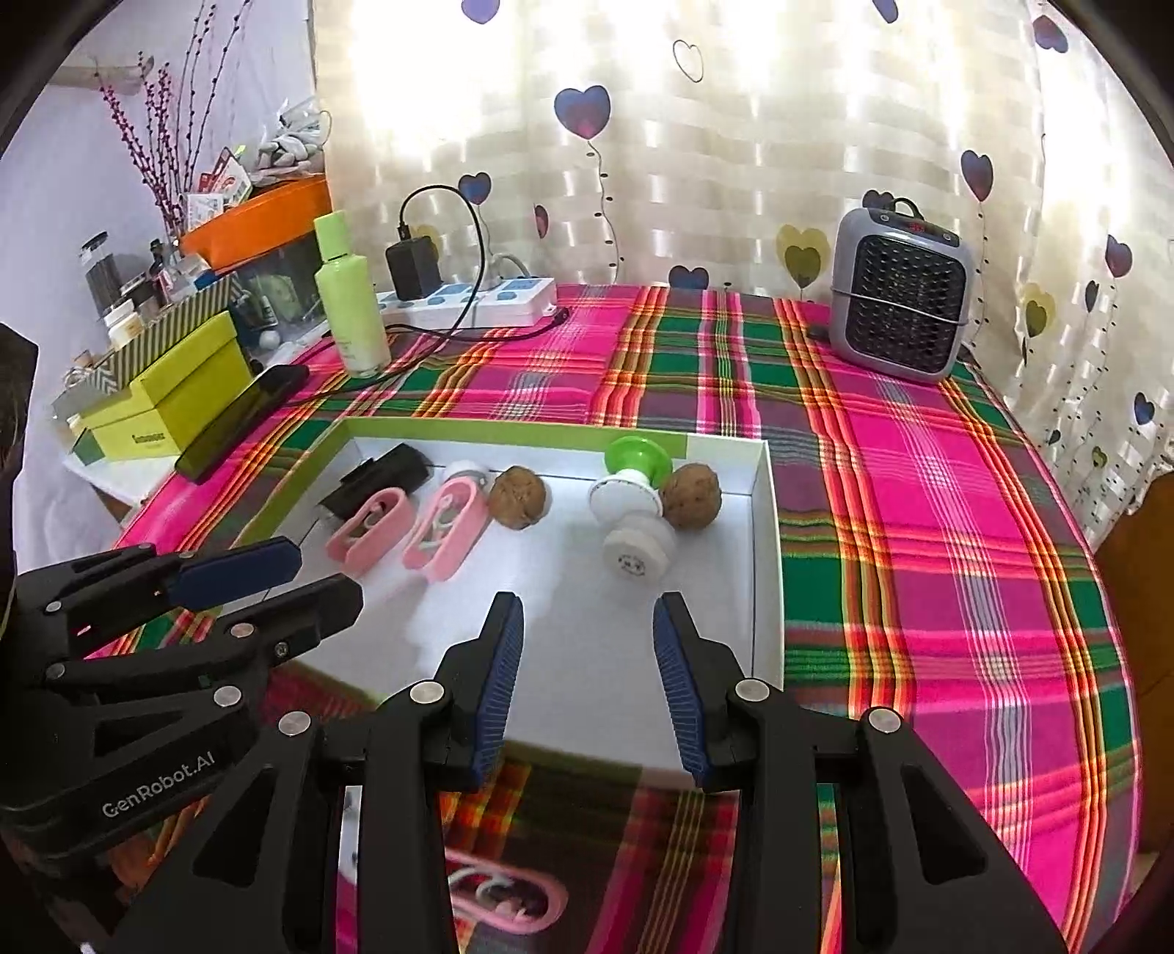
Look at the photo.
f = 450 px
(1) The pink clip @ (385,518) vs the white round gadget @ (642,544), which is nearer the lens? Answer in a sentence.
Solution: Checking the pink clip @ (385,518) against the white round gadget @ (642,544), the one with less depth is the white round gadget.
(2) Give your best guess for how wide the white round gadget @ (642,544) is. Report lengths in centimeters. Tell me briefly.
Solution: Measured across, the white round gadget @ (642,544) comes to 2.8 cm.
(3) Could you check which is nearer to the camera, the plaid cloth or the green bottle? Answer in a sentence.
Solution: Looking at the plaid cloth and the green bottle, what sits nearer the lens is the plaid cloth.
